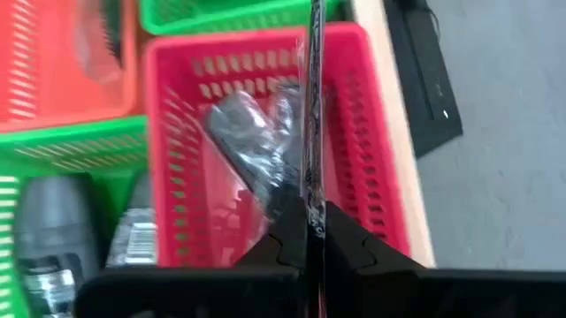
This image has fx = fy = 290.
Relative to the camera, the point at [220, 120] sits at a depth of 18 cm.
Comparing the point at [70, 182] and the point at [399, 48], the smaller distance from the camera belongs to the point at [70, 182].
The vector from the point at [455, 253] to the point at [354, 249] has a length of 110 cm.
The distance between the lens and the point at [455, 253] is 96 cm.
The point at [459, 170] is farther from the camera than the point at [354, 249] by 93 cm.
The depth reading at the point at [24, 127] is 15 cm.
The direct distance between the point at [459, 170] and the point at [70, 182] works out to 112 cm.
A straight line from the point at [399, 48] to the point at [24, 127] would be 60 cm long.
